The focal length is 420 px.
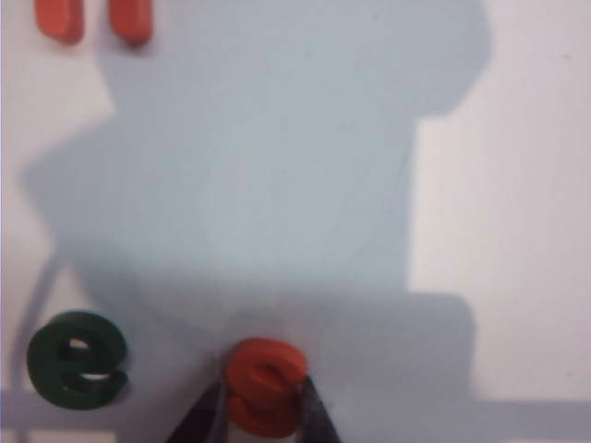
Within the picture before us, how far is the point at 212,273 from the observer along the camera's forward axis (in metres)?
0.101

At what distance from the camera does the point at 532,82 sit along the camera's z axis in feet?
0.298

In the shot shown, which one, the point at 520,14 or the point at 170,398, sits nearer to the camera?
the point at 520,14

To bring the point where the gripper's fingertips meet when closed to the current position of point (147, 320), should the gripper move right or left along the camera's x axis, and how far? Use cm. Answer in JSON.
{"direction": "left", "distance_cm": 2.9}

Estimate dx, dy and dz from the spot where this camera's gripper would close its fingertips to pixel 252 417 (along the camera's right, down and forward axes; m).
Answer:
(-0.003, 0.013, 0.012)

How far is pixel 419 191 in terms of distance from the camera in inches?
3.79

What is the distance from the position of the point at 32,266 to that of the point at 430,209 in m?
0.095

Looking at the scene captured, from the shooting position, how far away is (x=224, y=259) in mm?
100

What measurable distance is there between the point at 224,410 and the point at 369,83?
0.242 feet

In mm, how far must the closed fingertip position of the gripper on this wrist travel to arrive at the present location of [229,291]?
22

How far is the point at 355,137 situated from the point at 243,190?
2.8 centimetres

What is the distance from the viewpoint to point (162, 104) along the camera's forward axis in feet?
0.305

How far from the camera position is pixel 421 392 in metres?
0.107

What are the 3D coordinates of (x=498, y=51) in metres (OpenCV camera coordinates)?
(0.042, -0.036, 0.090)

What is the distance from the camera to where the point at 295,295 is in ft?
0.334

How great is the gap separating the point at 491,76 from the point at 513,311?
0.182 feet

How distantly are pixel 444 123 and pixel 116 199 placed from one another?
0.076 meters

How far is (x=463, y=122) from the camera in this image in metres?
0.093

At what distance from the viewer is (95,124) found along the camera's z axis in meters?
0.094

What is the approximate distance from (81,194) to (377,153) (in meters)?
0.068

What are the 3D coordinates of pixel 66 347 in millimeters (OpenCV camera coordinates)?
(-57, 31, 103)

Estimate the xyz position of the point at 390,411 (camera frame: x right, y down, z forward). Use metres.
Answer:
(0.023, 0.049, 0.108)
